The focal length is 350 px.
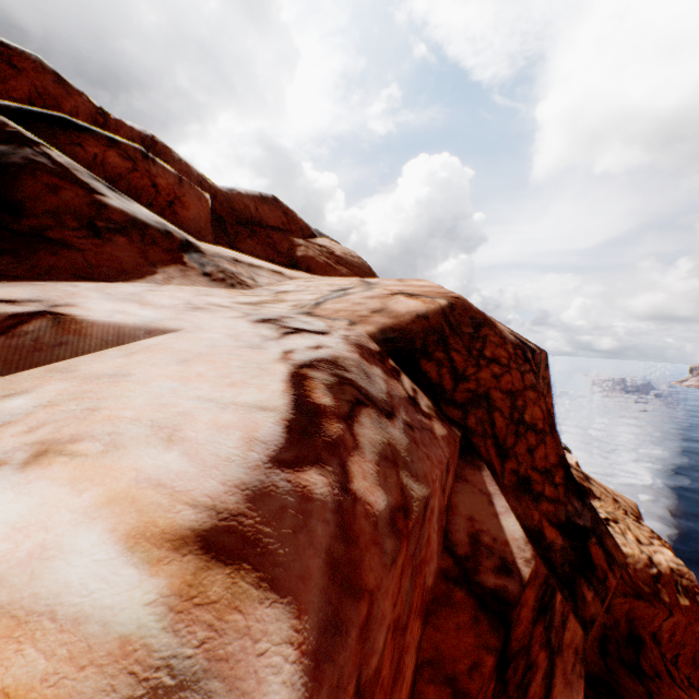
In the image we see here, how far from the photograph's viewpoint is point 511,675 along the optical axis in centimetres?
325

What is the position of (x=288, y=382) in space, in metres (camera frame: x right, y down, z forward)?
(-0.58, 0.32, 3.33)

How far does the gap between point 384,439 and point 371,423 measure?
190 millimetres

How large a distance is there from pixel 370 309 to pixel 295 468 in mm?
4566

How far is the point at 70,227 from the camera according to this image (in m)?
7.12

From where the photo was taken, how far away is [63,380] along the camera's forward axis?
345 centimetres

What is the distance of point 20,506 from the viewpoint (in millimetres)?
1631

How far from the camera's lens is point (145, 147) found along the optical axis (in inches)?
583

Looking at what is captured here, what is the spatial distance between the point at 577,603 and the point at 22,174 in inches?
465

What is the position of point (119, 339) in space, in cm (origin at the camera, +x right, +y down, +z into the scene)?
(-293, -13, 446)

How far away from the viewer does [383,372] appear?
4.63 metres

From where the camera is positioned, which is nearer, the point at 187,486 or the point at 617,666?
the point at 187,486

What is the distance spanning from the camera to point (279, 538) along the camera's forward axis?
1.73m

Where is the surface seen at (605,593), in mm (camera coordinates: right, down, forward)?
(3630, 3459, 4953)

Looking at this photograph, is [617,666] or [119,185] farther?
[119,185]

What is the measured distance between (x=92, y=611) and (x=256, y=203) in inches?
837

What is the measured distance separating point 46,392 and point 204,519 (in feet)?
8.30

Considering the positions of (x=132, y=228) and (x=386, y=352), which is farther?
(x=132, y=228)

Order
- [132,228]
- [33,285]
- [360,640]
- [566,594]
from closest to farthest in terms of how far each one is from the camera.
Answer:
[360,640], [566,594], [33,285], [132,228]

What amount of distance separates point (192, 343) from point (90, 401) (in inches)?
60.1

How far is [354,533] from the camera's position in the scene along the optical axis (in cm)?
198

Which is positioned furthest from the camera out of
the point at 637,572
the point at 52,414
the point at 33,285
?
the point at 637,572

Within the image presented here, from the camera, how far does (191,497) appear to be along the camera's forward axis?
6.05ft
